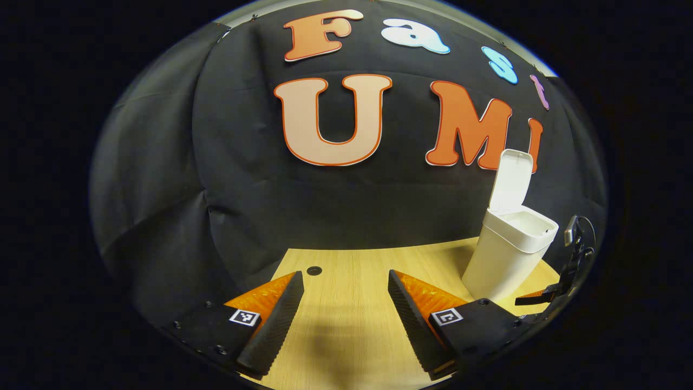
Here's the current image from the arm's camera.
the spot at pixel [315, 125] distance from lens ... 41.8 centimetres
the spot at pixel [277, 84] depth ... 35.5 centimetres
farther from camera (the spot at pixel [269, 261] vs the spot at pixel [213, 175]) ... the spot at pixel [269, 261]
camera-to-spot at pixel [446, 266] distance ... 52.6 centimetres
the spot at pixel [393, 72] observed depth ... 33.8 centimetres
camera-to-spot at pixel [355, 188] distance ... 51.5 centimetres
